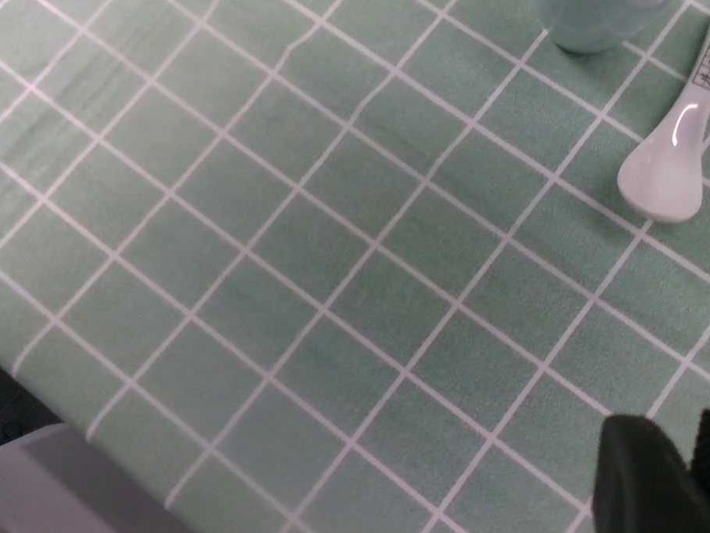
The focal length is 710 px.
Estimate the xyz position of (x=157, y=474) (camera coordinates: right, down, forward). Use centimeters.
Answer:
(-8.6, 9.1, 31.8)

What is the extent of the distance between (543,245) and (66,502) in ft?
1.61

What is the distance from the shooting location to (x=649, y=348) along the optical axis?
30.6 centimetres

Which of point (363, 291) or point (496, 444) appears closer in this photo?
point (496, 444)

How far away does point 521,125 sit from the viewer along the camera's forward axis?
34.2 centimetres

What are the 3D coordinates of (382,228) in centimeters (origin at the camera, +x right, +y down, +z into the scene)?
(1.3, -1.8, 33.7)

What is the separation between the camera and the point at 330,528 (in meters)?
0.30

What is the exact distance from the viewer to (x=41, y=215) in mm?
359

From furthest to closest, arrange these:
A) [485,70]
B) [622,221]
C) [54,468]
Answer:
[54,468] → [485,70] → [622,221]

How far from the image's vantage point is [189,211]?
0.35 metres

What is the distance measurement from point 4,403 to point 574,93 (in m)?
1.13

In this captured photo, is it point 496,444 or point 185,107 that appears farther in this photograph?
point 185,107

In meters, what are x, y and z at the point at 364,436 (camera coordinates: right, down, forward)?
(0.004, 0.075, 0.311)

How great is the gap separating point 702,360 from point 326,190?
18.9cm

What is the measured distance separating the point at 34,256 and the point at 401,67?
19.9 centimetres

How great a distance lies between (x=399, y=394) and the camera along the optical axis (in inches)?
12.39

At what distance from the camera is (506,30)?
357 mm

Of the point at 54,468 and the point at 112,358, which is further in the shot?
the point at 54,468

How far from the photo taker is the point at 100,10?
1.268 ft

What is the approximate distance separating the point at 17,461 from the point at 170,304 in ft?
1.32

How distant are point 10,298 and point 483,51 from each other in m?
0.26

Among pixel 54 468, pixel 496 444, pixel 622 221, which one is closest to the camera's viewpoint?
pixel 496 444

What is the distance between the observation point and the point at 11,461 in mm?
643
